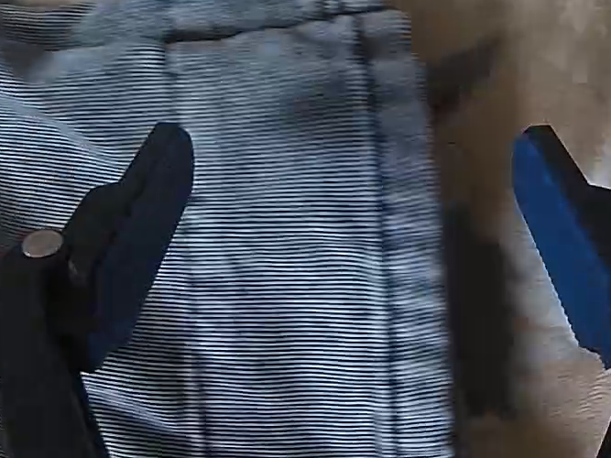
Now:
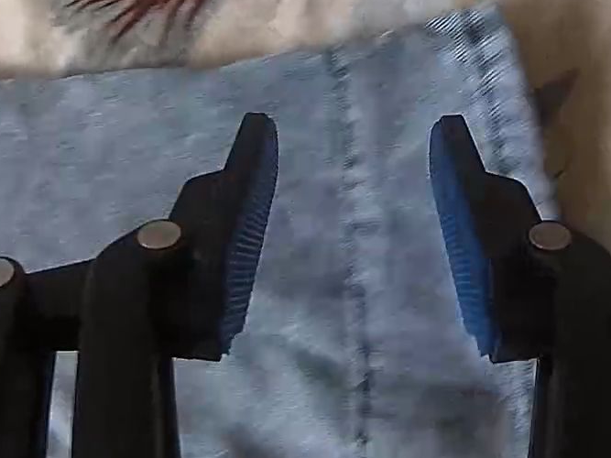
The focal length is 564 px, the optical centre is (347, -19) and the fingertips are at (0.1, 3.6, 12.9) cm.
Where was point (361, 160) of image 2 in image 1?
[220, 135]
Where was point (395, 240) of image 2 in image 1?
[250, 245]
